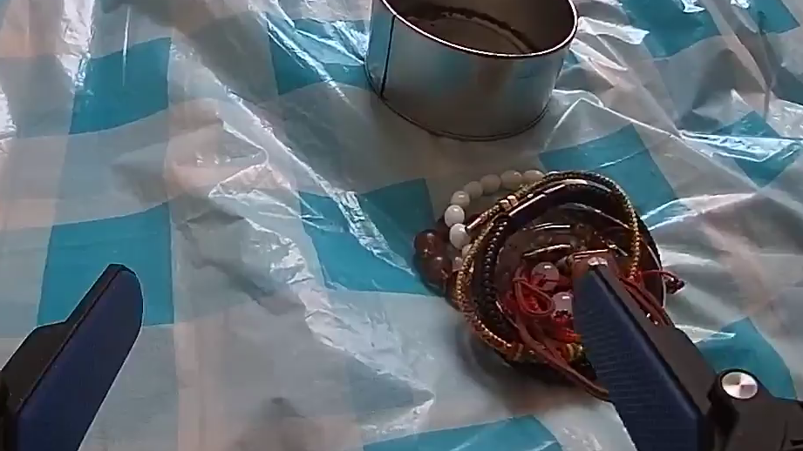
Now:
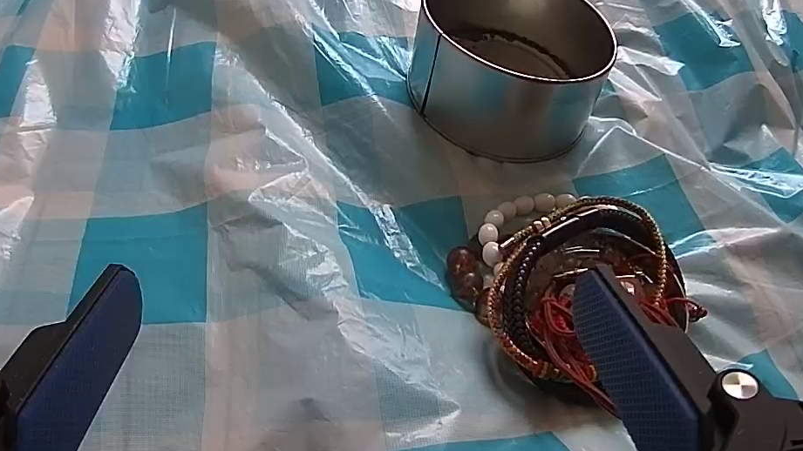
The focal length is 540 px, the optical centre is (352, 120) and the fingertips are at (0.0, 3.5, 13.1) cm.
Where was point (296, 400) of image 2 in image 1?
[267, 398]
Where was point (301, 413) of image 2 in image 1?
[273, 411]
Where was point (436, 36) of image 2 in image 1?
[390, 17]
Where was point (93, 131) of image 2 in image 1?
[53, 136]
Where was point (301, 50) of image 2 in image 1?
[255, 40]
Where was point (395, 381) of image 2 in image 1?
[367, 373]
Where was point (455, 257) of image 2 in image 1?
[422, 241]
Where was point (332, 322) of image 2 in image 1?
[299, 316]
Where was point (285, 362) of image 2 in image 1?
[254, 360]
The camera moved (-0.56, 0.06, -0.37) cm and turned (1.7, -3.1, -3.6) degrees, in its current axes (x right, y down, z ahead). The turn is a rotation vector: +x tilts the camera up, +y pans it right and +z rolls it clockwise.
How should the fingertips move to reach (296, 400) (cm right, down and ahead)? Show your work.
Match in image 1: (267, 398)
Lens distortion: too large to triangulate
Estimated depth ≈ 14.1 cm
Right of the camera ≈ -1.6 cm
Down from the camera ≈ 8.2 cm
From the fingertips = (right, down, depth) - fingertips = (-1.6, 8.2, 14.1) - (0.0, 3.5, 13.1) = (-1.6, 4.7, 1.0) cm
Is that point where the fingertips would close? no
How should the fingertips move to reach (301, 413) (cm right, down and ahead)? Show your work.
Match in image 1: (273, 411)
Lens distortion: too large to triangulate
Estimated depth ≈ 13.8 cm
Right of the camera ≈ -1.5 cm
Down from the camera ≈ 8.5 cm
From the fingertips = (right, down, depth) - fingertips = (-1.5, 8.5, 13.8) - (0.0, 3.5, 13.1) = (-1.5, 5.0, 0.7) cm
Is that point where the fingertips would close? no
